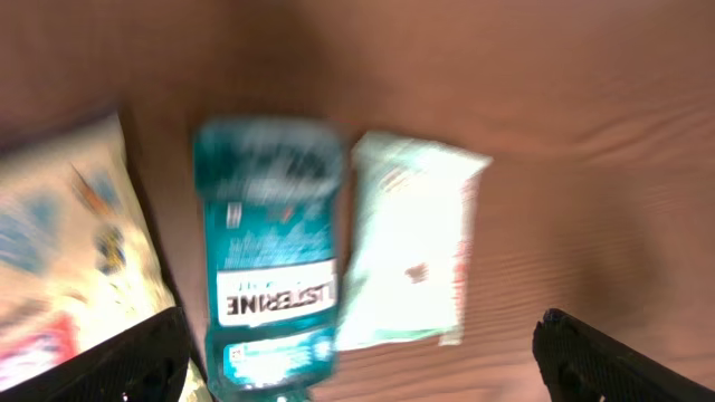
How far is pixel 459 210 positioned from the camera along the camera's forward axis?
10.07 inches

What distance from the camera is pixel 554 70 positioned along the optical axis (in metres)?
0.303

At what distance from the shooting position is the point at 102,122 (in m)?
0.171

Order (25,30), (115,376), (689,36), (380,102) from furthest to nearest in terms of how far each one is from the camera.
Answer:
(689,36)
(380,102)
(25,30)
(115,376)

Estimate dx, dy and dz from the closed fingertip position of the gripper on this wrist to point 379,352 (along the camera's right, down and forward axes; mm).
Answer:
(13, 63, 138)

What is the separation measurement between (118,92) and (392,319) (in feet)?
0.645

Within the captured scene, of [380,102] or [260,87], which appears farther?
[380,102]

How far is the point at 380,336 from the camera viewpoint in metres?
0.230

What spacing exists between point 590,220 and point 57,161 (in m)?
0.380

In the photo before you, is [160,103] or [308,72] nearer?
[160,103]

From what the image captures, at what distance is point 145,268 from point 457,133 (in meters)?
0.210

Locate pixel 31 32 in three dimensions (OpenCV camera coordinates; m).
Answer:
(-0.146, -0.075, 0.160)

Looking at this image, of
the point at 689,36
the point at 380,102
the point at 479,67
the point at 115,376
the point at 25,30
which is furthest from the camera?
the point at 689,36

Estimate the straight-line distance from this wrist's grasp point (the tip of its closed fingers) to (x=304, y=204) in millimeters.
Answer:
94

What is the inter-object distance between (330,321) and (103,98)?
0.509 ft

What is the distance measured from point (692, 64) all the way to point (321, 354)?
0.500m

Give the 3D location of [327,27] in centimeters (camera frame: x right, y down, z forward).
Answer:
(-2.0, -10.5, 21.9)

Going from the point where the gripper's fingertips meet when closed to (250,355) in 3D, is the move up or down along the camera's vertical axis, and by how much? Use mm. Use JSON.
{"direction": "down", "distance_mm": 37}

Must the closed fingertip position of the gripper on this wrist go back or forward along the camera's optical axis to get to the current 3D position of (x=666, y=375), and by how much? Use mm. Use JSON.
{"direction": "back", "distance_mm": 35}

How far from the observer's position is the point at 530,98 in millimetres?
290

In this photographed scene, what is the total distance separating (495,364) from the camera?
275 mm

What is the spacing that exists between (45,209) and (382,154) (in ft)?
0.566

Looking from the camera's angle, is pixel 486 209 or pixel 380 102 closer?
pixel 380 102

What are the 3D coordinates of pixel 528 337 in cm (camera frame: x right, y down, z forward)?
(13.6, 10.9, 29.0)

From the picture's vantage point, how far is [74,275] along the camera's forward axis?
0.539ft

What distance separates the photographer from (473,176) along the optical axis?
10.43 inches

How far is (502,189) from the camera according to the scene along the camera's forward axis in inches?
10.90
